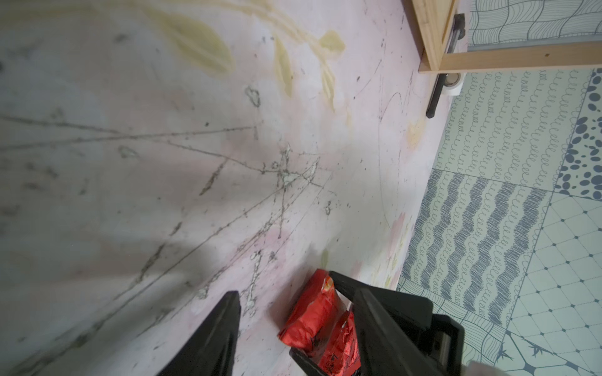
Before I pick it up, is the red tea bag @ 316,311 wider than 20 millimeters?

Yep.

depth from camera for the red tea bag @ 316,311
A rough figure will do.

16 centimeters.

